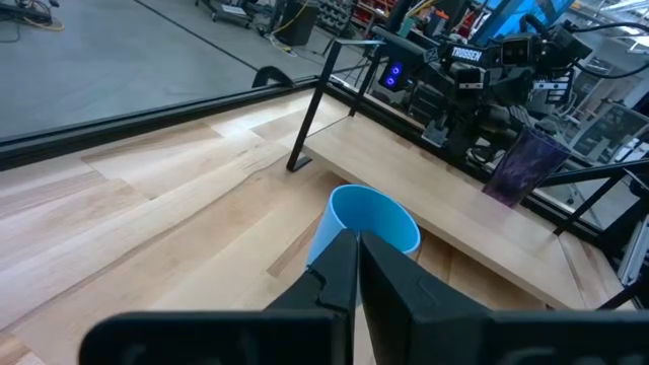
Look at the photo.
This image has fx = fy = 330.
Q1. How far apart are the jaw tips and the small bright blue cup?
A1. The small bright blue cup is located 0.169 m from the end effector's fingertips.

